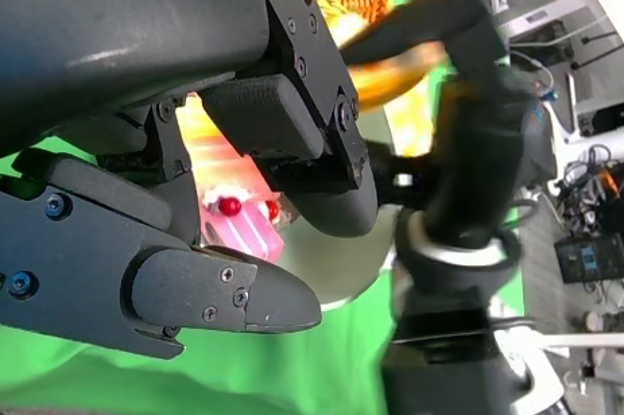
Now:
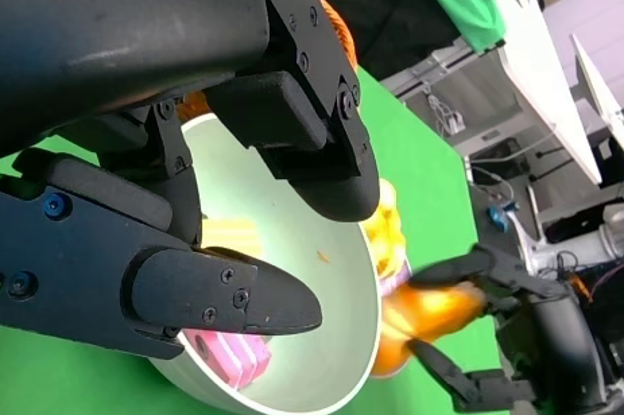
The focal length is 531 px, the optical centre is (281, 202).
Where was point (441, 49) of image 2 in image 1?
out of view
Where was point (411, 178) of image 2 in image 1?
hidden
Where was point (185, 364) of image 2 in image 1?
hidden
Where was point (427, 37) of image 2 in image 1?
out of view
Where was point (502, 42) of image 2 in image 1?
out of view
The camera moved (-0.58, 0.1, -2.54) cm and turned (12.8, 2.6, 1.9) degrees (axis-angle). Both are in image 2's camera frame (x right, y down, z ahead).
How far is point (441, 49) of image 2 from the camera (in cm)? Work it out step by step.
Match in image 1: out of view, so can't triangulate
Estimated depth: about 117.3 cm
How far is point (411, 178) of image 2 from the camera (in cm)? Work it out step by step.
Match in image 1: hidden, so can't triangulate
Estimated depth: about 73.2 cm
